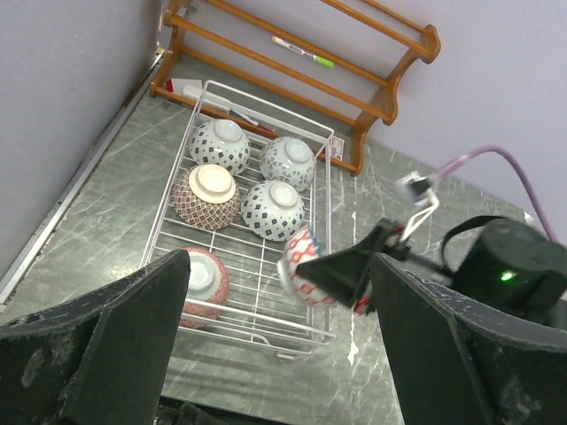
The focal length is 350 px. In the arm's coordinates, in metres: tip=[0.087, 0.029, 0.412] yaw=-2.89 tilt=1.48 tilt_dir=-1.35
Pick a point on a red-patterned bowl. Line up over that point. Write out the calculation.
Red-patterned bowl: pixel (207, 276)
Spot straight below the gripper: (166, 388)
Error right in the picture: about 0.016 m
Error up in the picture: about 0.122 m
Picture right, in the arm's axes = (cos(yaw), sin(yaw)) = (cos(-2.89), sin(-2.89)) = (-0.969, -0.249)
Picture up, in the arm's axes = (-sin(yaw), cos(yaw)) = (0.249, -0.969)
Move = error right * picture right + error up * picture up = 0.016 * (-0.969, -0.249) + 0.122 * (0.249, -0.969) = (0.015, -0.122) m
Target = tip + move = (0.087, 0.029) + (0.015, -0.122) = (0.102, -0.093) m
Distance to move = sqrt(0.015^2 + (-0.122)^2) = 0.123 m
Lined up before the move (within 0.02 m)? 0.123 >= 0.02, so no
